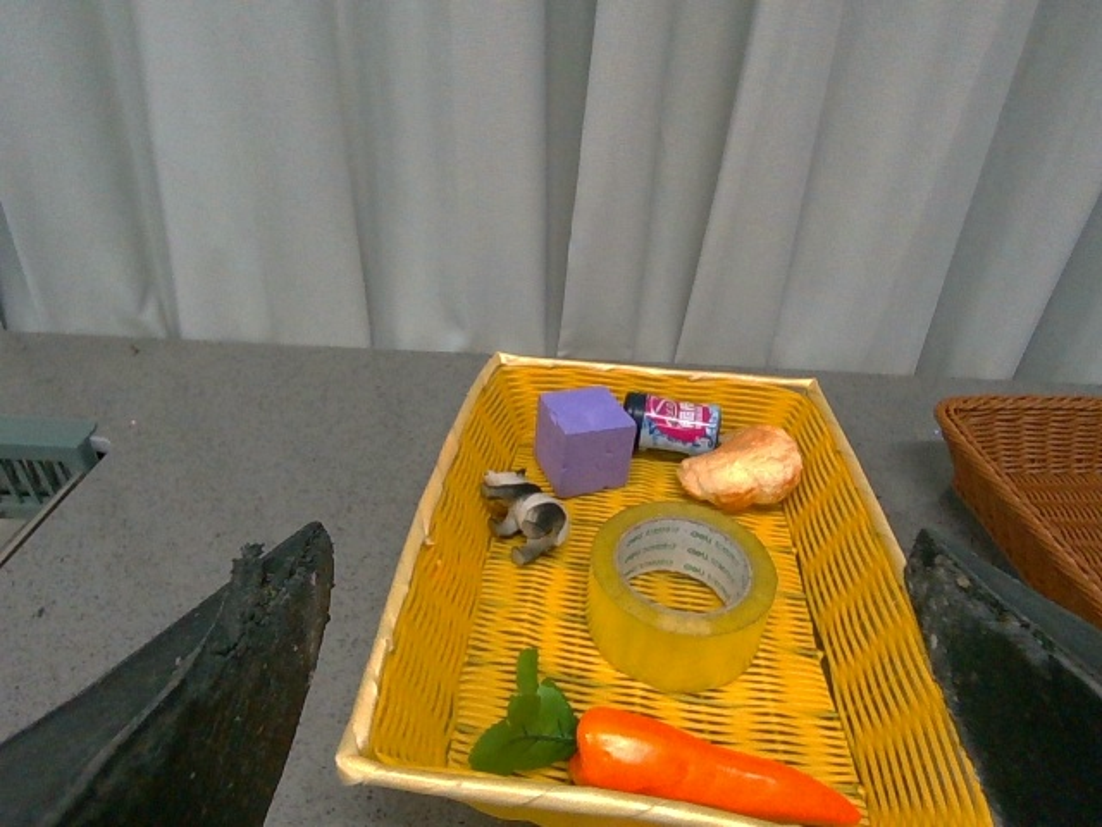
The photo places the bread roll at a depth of fifty centimetres.
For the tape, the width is eleven centimetres.
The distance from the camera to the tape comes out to thirty-seven centimetres.
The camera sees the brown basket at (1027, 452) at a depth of fifty-eight centimetres.
